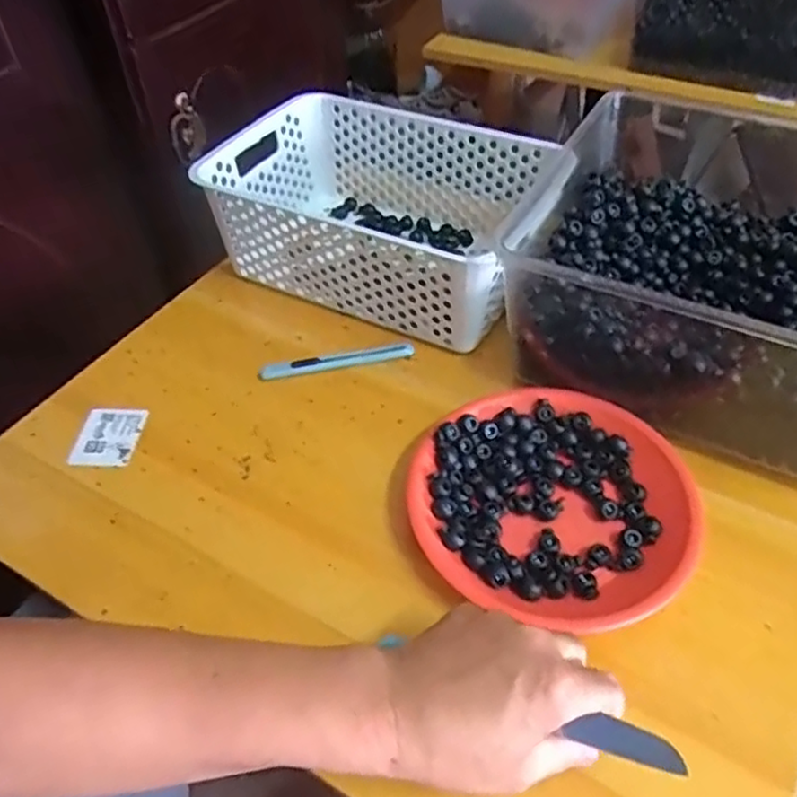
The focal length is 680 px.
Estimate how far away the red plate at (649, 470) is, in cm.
48.1
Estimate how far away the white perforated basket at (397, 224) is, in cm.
65.9
